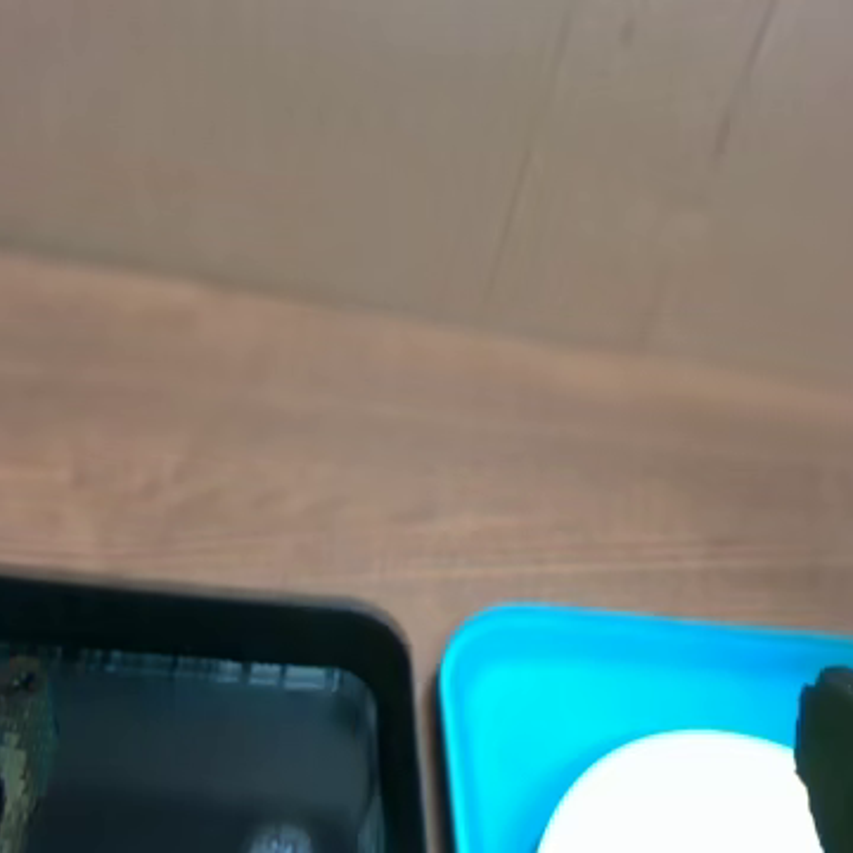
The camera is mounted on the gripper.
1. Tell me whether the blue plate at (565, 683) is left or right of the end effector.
Right
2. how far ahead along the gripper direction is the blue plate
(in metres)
0.182 metres
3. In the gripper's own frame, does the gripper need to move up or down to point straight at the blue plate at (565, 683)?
Down
